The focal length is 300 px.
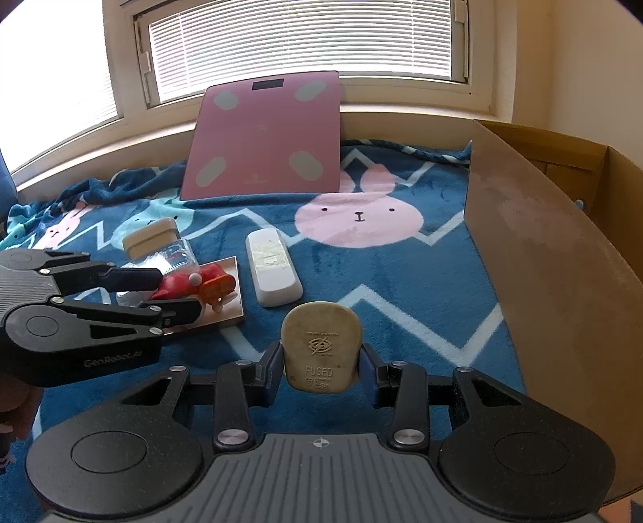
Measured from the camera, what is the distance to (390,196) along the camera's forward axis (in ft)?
1.303

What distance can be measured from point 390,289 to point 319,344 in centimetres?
13.8

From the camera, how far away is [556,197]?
129 mm

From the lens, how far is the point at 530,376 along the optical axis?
0.164m

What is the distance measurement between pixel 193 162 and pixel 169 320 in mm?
374

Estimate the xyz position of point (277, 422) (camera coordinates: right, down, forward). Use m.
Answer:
(-0.027, 0.091, 0.173)

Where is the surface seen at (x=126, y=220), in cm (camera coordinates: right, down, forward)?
(-32.3, -9.7, 42.1)

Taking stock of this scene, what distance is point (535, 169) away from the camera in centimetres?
14.9

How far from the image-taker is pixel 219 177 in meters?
0.437

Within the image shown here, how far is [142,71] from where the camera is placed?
469mm

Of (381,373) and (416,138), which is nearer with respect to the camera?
(381,373)

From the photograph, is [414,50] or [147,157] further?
[147,157]

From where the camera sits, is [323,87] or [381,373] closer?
[381,373]

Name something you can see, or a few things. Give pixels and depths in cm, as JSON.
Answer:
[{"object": "cardboard box", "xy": [562, 256], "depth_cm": 13.0}, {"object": "plug", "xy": [321, 346], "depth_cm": 13.8}]

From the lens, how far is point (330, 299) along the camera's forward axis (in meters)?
0.255

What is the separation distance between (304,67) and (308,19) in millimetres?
108

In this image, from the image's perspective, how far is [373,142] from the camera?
0.458m

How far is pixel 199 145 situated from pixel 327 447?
1.714 ft
